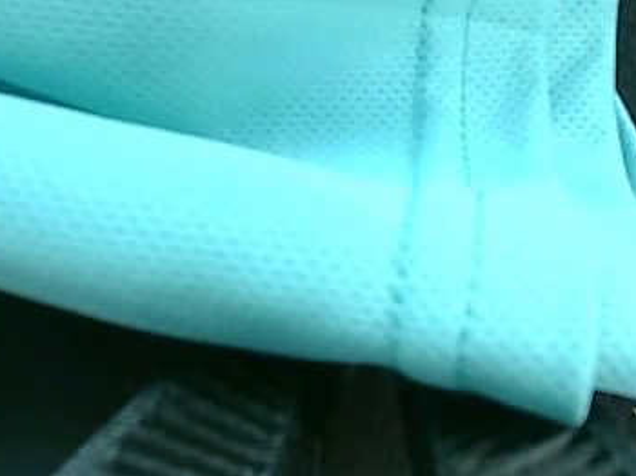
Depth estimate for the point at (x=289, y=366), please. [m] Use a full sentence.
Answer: In this image, the depth of the point at (x=289, y=366) is roughly 0.105 metres.
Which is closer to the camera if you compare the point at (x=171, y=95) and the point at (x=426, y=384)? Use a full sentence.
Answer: Of the two, the point at (x=171, y=95) and the point at (x=426, y=384), the one nearest the camera is the point at (x=426, y=384).
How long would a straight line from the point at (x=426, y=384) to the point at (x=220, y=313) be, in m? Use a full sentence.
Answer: The point at (x=220, y=313) lies at a distance from the point at (x=426, y=384) of about 0.025 metres.
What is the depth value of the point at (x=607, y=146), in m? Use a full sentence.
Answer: The point at (x=607, y=146) is at a depth of 0.118 metres.
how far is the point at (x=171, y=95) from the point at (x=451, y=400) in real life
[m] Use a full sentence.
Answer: Measured point to point, the point at (x=451, y=400) and the point at (x=171, y=95) are 0.057 metres apart.
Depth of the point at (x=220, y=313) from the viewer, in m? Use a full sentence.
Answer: Relative to the camera, the point at (x=220, y=313) sits at a depth of 0.099 metres.
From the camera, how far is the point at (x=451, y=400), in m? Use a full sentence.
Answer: The point at (x=451, y=400) lies at roughly 0.097 metres from the camera.
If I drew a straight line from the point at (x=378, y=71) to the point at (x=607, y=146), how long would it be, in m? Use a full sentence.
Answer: The straight-line distance between the point at (x=378, y=71) and the point at (x=607, y=146) is 0.036 metres.
